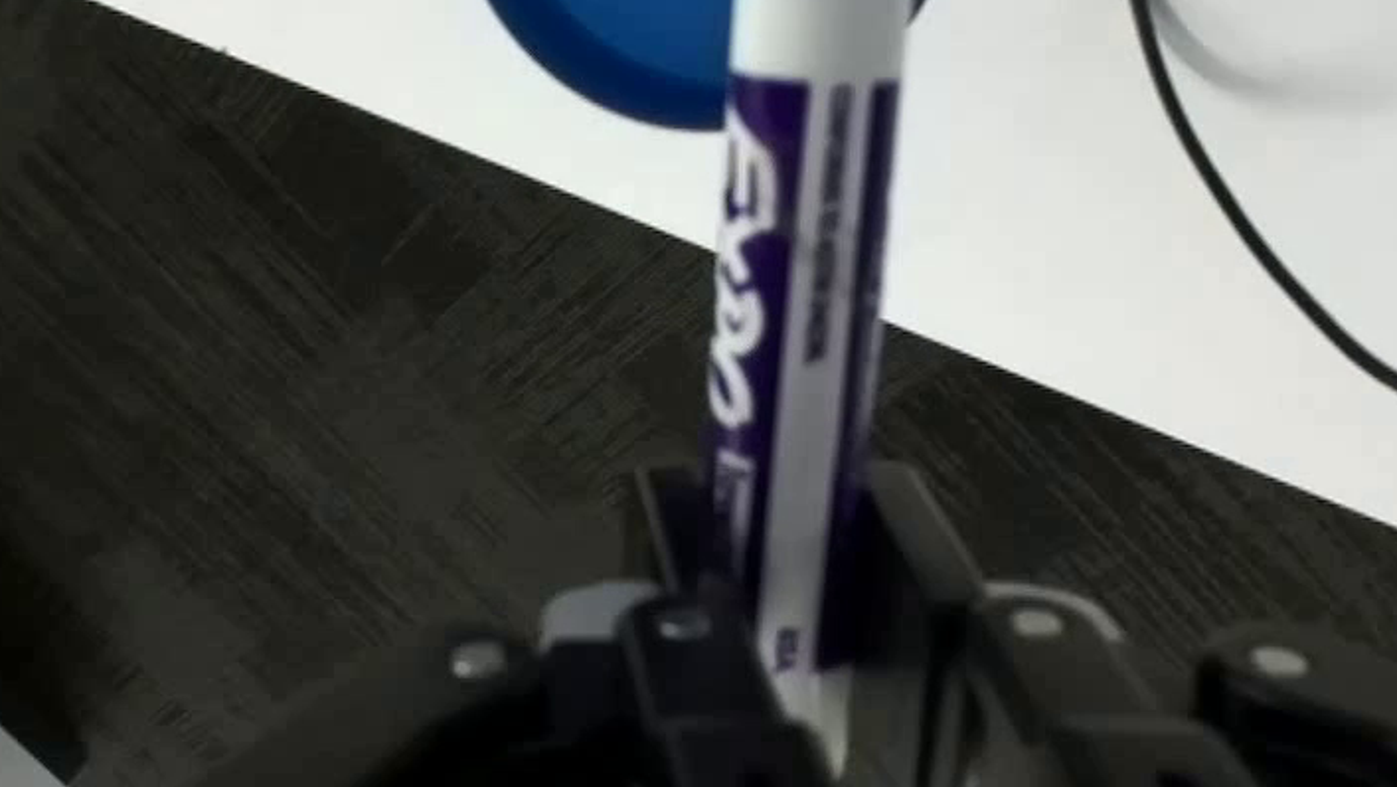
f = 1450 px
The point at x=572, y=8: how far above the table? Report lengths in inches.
Its height is 3.0 in.

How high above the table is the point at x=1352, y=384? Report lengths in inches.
Its height is 0.0 in.

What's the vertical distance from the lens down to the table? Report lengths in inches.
The camera is at 11.6 in.

